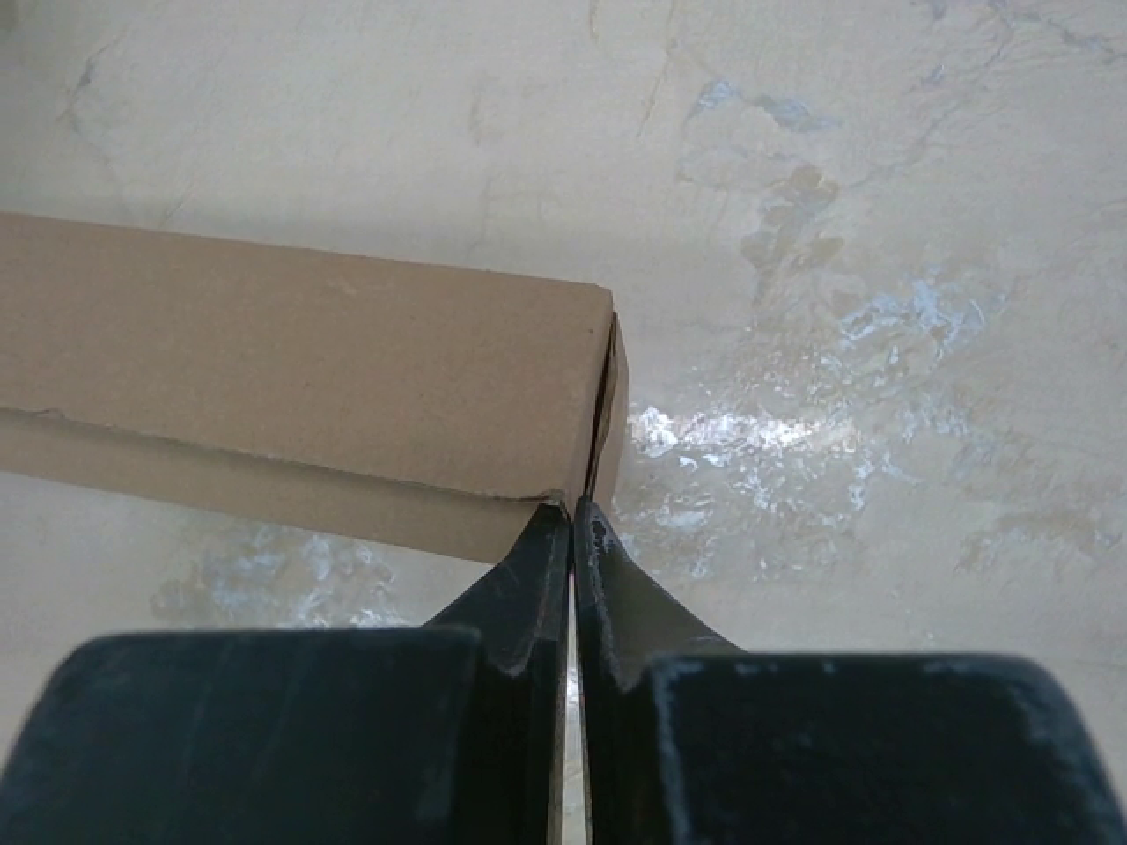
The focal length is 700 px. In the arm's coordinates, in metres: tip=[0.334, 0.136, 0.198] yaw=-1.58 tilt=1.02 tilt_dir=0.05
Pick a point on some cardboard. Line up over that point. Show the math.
Cardboard: at (397, 404)
Where the gripper would land: (614, 525)
Offset right in the picture ≈ -0.034 m
Offset up in the picture ≈ 0.023 m
Picture right, in the arm's axes = (cos(yaw), sin(yaw)) = (cos(-1.58), sin(-1.58)) = (-0.009, -1.000)
Picture up, in the arm's axes = (-sin(yaw), cos(yaw)) = (1.000, -0.009)
Move = offset right × picture right + offset up × picture up = -0.034 × (-0.009, -1.000) + 0.023 × (1.000, -0.009) = (0.023, 0.034) m
Goal = tip + move = (0.334, 0.136) + (0.023, 0.034) = (0.357, 0.170) m
Length of the move = √(0.023² + 0.034²) = 0.041 m
Lined up to begin with (within 0.02 m)? 0.041 ≥ 0.02, so no
